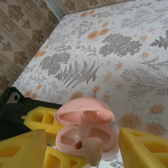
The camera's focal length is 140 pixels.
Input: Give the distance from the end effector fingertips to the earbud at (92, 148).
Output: About 0.011 m.
